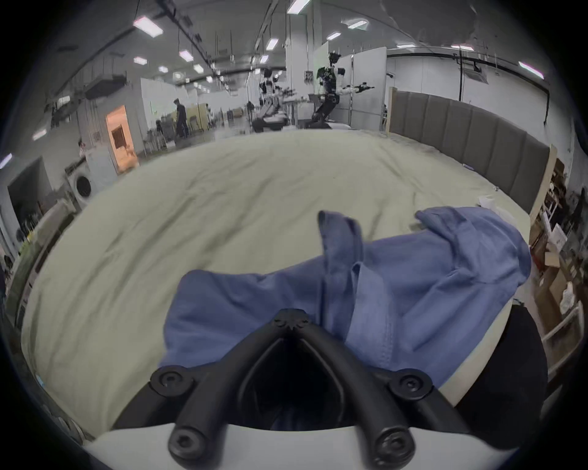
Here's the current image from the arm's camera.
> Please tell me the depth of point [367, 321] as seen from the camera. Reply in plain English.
The photo places point [367, 321] at a depth of 11.9 centimeters.
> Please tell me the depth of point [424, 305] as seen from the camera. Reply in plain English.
The photo places point [424, 305] at a depth of 13.3 centimeters.
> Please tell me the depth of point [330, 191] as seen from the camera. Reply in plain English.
The photo places point [330, 191] at a depth of 28.1 centimeters.
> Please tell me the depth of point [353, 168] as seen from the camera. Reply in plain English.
The photo places point [353, 168] at a depth of 36.9 centimeters.
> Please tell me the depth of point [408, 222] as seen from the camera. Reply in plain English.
The photo places point [408, 222] at a depth of 21.3 centimeters.
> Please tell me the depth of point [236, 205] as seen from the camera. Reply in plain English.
The photo places point [236, 205] at a depth of 25.6 centimeters.
